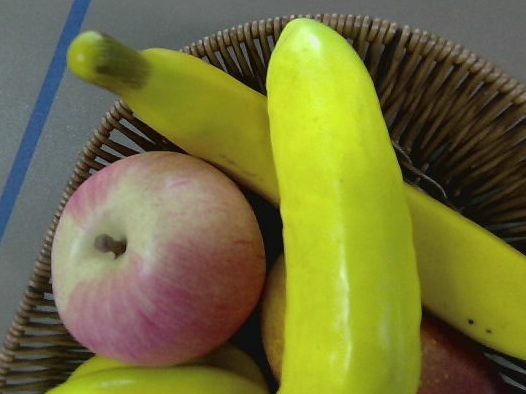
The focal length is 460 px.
<question>teleop here, will the apple at 156,253 fit between the pads at 7 inches open? (yes/no)</question>
<answer>yes</answer>
<question>What's the distance from my viewpoint to the apple at 156,253? Report lengths in inches. Roughly is fine. Write numbers in words.</question>
<answer>six inches</answer>
<question>Tell me how far it is between the top banana at 345,218 and the basket at 466,68. Report lengths in inches. Roughly is fine. Write numbers in words.</question>
<answer>three inches</answer>
<question>Can you tell me whether the top banana at 345,218 or the basket at 466,68 is closer to the camera?</question>
<answer>the top banana</answer>
